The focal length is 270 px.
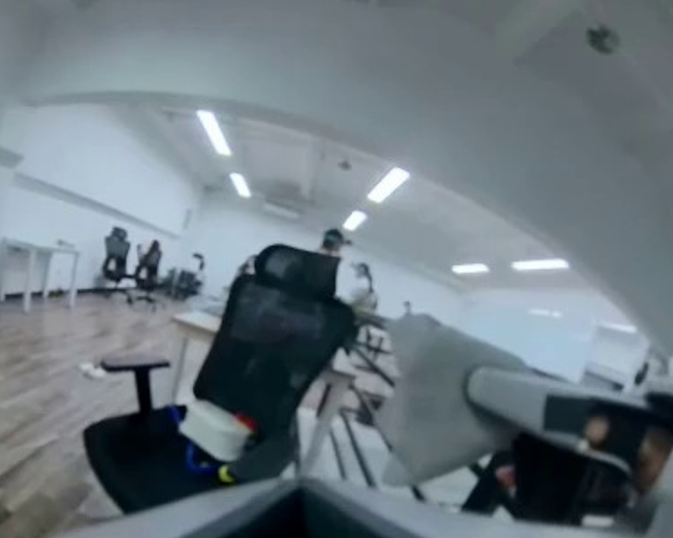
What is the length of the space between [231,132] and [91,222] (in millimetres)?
2659

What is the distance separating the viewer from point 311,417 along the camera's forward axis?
181.0cm

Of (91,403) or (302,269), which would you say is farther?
(91,403)

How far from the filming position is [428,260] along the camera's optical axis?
20.036 ft

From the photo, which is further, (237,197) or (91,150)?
(237,197)

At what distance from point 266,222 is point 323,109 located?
4.841m

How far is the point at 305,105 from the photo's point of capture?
1.831m

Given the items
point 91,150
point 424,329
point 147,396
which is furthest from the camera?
point 91,150

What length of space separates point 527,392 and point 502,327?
618.6 cm

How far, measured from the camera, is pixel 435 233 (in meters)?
5.721

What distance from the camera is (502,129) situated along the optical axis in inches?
76.40

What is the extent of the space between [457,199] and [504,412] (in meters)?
4.751

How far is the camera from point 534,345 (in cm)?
449.6

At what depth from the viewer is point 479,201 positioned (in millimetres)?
2183

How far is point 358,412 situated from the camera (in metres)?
2.055

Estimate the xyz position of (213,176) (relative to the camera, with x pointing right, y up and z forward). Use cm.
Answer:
(-271.5, 225.1, 595.9)

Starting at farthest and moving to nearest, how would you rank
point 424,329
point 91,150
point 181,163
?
point 181,163 → point 91,150 → point 424,329

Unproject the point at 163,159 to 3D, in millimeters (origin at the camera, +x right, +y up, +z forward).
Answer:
(-3047, 2183, 4455)

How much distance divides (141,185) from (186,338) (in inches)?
175.23

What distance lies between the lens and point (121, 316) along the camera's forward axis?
2.870 metres

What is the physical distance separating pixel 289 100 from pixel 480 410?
212.1 centimetres

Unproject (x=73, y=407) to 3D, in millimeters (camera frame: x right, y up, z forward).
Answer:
(-1478, -681, 952)

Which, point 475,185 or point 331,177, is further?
point 331,177
